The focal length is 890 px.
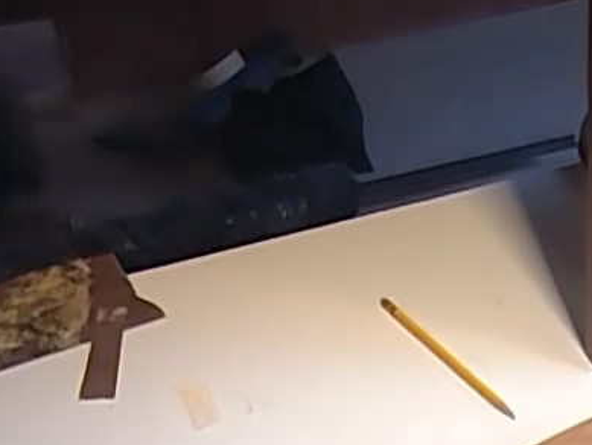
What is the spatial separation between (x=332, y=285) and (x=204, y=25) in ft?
1.76

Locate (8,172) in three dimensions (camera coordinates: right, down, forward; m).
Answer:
(-0.359, -0.061, 1.107)

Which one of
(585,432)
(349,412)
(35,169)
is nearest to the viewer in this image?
(585,432)

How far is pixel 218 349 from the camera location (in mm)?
773

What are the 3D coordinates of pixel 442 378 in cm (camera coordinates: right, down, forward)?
(11.9, 12.8, 72.4)

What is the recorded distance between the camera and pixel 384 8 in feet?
4.22

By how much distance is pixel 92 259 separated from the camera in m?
0.84

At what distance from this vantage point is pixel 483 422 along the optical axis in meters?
0.70

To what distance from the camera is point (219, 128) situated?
1153mm

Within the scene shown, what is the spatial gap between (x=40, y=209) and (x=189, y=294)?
317mm

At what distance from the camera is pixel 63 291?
32.15 inches

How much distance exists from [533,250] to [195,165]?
46.1 centimetres

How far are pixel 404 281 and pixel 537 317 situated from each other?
123mm

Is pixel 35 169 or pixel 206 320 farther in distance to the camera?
pixel 35 169

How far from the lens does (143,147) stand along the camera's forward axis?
1147 millimetres

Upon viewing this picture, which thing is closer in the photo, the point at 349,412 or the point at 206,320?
the point at 349,412

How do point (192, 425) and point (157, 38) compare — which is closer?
point (192, 425)

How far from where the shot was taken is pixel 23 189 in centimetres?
108.2

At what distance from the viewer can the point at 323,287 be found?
2.703 feet

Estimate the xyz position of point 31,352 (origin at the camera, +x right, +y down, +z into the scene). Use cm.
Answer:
(-23.2, 11.4, 77.0)

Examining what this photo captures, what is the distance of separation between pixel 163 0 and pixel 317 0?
20.9cm

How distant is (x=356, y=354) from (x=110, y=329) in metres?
0.22

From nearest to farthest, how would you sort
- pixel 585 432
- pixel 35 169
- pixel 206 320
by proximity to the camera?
pixel 585 432 < pixel 206 320 < pixel 35 169
